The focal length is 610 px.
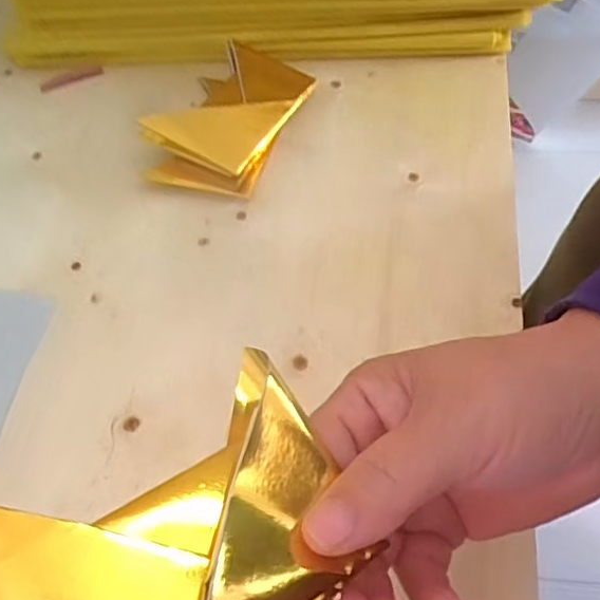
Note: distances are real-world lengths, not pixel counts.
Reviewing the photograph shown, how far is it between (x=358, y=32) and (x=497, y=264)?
0.199 metres

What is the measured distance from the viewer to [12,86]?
476mm

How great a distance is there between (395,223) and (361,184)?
0.034 metres

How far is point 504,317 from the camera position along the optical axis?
327 millimetres

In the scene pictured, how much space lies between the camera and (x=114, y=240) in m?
0.379

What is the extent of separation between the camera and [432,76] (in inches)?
17.02

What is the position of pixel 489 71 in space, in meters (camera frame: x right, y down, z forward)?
(0.135, -0.163, 0.435)

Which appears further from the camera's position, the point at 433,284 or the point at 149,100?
the point at 149,100

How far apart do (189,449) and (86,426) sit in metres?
0.058

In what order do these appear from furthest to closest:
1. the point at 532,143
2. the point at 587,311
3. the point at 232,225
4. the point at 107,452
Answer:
the point at 532,143 → the point at 232,225 → the point at 107,452 → the point at 587,311

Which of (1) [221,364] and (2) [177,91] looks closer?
(1) [221,364]

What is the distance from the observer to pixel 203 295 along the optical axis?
1.158ft

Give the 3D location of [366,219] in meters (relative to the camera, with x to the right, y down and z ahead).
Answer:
(0.039, -0.048, 0.365)

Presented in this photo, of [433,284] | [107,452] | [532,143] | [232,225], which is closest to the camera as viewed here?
[107,452]

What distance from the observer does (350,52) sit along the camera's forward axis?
0.438 metres

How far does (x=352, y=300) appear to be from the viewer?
33.9 cm

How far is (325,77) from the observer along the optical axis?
1.433ft

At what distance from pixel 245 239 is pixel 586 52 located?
65.0cm

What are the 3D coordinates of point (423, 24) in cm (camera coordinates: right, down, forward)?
(8.5, -19.0, 42.2)

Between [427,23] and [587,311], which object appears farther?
[427,23]

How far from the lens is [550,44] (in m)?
0.771

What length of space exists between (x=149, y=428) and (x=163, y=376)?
0.029 metres

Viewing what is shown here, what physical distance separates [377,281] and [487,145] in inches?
5.24
